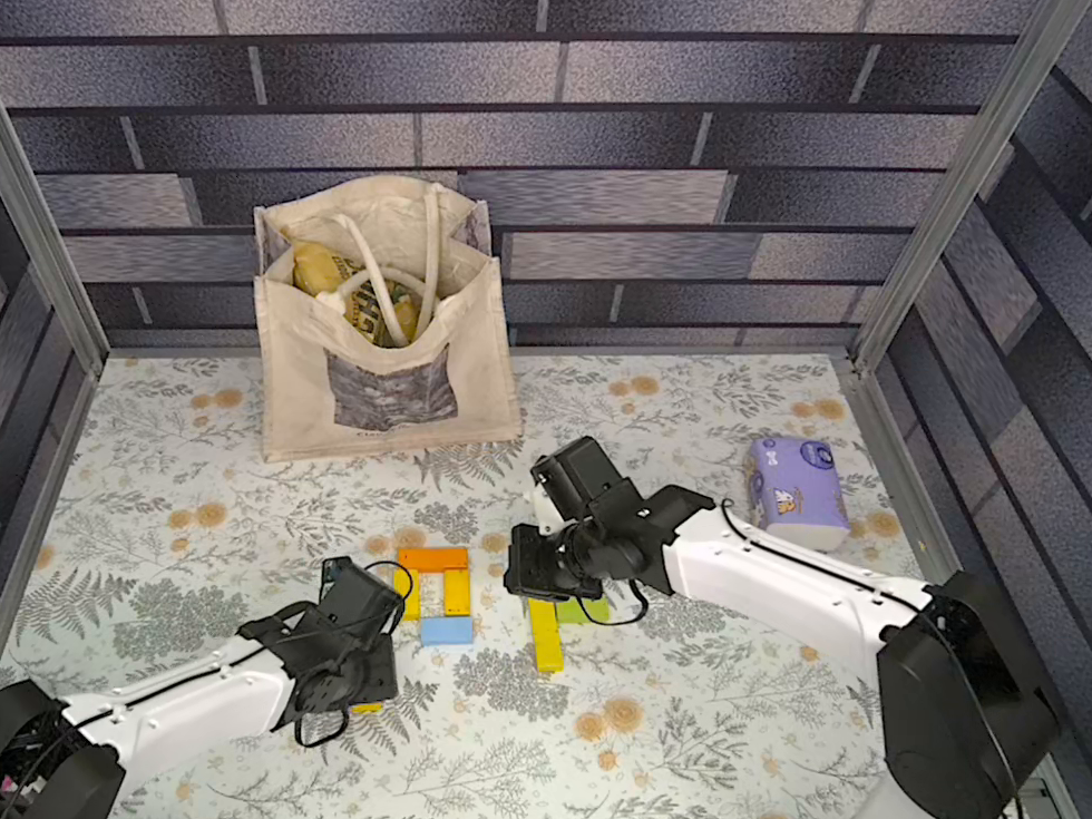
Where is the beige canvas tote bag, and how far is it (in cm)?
(383, 311), 97.5 cm
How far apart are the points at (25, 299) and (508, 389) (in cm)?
66.0
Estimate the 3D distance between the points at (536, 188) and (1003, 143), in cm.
56.0
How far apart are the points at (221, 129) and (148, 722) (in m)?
0.743
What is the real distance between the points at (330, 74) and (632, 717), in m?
0.806
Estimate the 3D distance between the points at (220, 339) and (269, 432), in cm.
26.9
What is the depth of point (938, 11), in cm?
89.2
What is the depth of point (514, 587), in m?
0.781
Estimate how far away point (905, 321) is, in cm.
119.4
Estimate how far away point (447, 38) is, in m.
0.914
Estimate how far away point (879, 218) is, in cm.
110.7
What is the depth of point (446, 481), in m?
1.089
